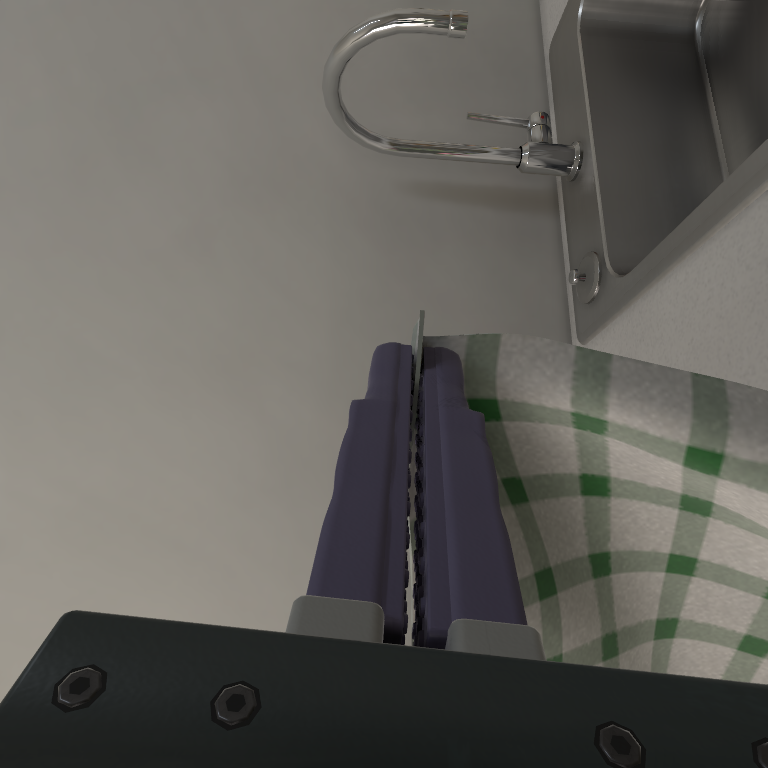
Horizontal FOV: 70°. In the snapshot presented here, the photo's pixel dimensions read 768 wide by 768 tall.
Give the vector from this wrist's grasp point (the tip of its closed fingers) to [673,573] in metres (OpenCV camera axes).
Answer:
(0.099, 0.075, 0.038)

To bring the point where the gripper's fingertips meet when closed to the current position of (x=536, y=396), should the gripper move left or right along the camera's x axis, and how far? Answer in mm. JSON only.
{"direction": "right", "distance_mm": 39}

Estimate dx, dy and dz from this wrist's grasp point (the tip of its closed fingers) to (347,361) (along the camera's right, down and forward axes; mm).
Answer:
(-58, -26, 573)

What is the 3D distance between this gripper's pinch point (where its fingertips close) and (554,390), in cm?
4.4

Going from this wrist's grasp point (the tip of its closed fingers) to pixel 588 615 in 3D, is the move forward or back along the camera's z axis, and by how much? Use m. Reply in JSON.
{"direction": "forward", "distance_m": 0.026}

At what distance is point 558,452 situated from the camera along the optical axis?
187 millimetres

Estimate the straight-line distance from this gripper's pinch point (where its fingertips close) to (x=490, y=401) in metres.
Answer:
0.030

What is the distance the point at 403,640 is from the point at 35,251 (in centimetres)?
84.9

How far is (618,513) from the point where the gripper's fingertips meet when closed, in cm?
9.4

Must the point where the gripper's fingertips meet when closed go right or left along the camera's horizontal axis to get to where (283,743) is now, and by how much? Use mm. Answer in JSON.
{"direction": "left", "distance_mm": 19}

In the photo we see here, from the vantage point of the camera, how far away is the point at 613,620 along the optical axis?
0.668ft

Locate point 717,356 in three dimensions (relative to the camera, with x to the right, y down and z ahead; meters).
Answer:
(0.289, -0.024, 0.477)

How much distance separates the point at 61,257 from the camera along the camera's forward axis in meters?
0.749

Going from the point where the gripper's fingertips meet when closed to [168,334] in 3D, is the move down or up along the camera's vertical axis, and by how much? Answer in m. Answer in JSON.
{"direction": "up", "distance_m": 0.061}

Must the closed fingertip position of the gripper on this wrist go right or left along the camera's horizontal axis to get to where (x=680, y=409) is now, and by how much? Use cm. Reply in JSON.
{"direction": "right", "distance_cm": 7.7}

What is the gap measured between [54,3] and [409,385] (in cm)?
109.9

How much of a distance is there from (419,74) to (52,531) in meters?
0.855

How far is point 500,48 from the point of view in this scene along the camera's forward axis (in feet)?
3.084

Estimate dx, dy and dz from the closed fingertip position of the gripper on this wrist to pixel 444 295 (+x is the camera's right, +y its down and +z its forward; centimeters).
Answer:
(7.7, -12.2, 61.7)

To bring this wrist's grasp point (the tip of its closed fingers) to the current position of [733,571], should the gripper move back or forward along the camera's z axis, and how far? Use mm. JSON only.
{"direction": "forward", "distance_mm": 30}
